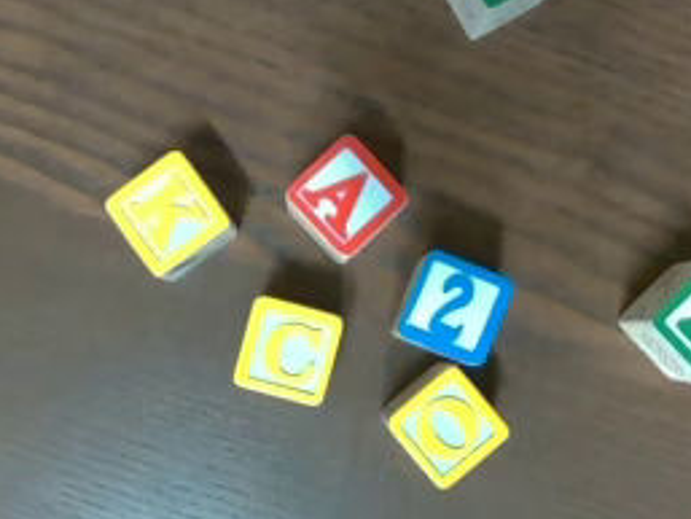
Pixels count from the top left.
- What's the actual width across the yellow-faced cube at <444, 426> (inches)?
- 1 inch
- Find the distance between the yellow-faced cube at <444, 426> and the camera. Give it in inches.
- 11 inches
